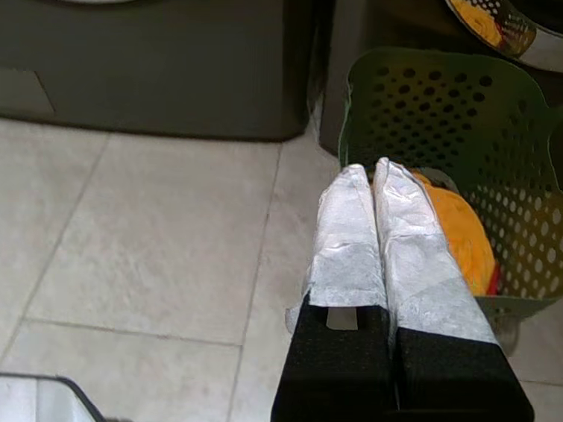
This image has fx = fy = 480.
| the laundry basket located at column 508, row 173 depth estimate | 70.1 centimeters |
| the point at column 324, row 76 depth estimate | 89.7 centimeters |
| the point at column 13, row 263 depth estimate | 82.3 centimeters |
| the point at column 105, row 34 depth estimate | 78.4 centimeters |
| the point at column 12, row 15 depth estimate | 77.4 centimeters |
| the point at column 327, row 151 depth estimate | 97.5 centimeters |
